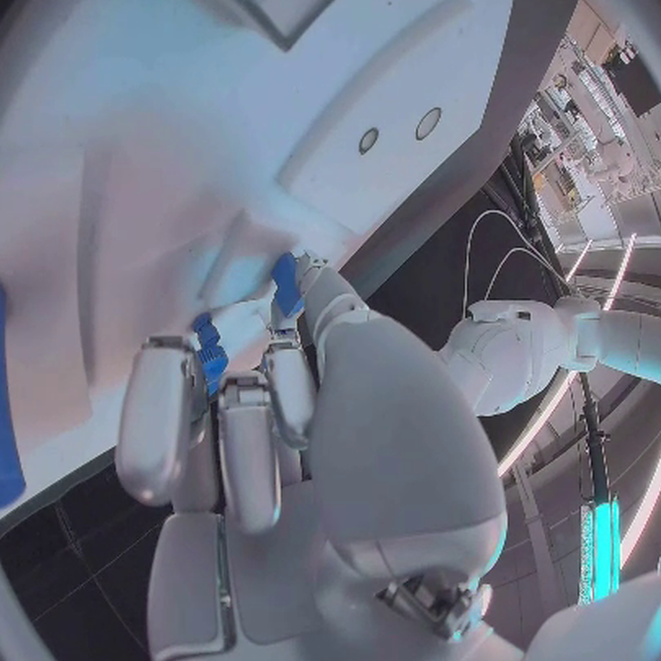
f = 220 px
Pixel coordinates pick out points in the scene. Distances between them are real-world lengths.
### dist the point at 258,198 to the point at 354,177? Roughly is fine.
around 0.06m

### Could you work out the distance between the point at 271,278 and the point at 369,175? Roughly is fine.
around 0.08m

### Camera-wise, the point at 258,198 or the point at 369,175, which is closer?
the point at 258,198

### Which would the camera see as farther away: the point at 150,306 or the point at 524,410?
the point at 524,410

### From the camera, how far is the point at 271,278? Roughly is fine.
around 0.14m

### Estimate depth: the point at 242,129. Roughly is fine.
around 0.06m

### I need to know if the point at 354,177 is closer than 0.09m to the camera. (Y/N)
N

